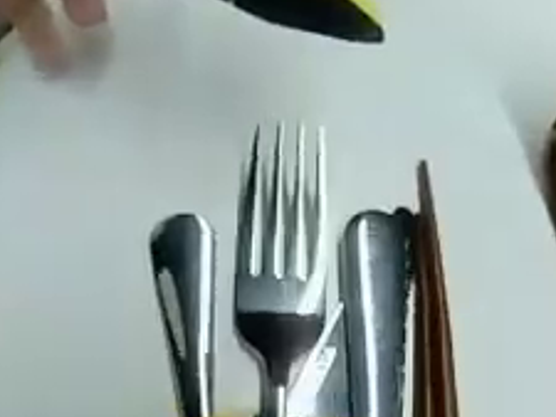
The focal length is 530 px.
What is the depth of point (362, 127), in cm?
17.8
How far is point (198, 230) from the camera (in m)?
0.150
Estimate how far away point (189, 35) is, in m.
0.205
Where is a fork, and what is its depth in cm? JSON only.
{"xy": [282, 265], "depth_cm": 14.4}
